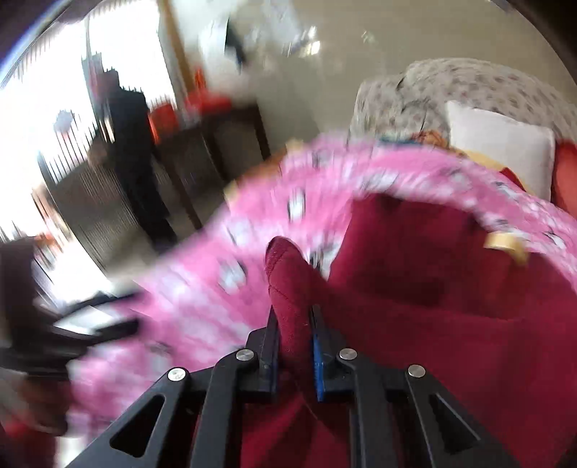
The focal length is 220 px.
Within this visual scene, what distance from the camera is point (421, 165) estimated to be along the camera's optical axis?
9.39 inches

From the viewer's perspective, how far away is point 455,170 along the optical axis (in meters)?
0.23

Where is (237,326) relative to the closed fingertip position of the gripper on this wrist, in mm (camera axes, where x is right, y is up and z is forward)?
(-50, -30, 68)

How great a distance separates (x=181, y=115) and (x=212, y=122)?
10.43 inches

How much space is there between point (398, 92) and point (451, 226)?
2.436 feet

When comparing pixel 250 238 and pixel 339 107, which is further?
pixel 339 107

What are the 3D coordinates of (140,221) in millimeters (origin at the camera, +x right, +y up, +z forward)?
(-1084, 247, 1339)

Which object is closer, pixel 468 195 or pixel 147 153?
pixel 468 195

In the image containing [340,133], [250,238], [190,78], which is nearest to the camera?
[250,238]

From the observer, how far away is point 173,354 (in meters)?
0.19

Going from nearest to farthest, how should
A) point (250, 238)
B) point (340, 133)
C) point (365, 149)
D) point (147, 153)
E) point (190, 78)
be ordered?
point (250, 238) → point (365, 149) → point (340, 133) → point (147, 153) → point (190, 78)

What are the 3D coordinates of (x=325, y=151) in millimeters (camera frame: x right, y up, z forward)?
(76, 223, 436)

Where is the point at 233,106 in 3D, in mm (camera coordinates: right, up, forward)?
(-403, 1067, 1299)

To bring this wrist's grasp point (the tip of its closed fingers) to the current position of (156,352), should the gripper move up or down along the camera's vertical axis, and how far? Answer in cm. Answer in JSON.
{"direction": "down", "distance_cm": 6.6}

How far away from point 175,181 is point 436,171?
1.38m

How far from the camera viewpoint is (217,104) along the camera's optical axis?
1.40 m

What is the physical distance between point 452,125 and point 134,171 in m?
1.58

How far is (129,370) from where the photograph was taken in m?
0.17

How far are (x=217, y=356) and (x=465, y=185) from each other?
342 mm

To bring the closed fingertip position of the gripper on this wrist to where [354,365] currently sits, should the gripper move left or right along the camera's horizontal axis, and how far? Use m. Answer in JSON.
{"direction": "right", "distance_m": 0.021}

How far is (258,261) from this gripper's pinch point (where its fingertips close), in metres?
0.12

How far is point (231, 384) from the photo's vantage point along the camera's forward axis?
0.06 metres

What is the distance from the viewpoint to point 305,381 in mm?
87

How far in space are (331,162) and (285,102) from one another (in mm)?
1202

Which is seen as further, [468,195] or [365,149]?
[365,149]

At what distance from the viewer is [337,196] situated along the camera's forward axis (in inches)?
9.53

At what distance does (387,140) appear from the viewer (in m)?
0.53
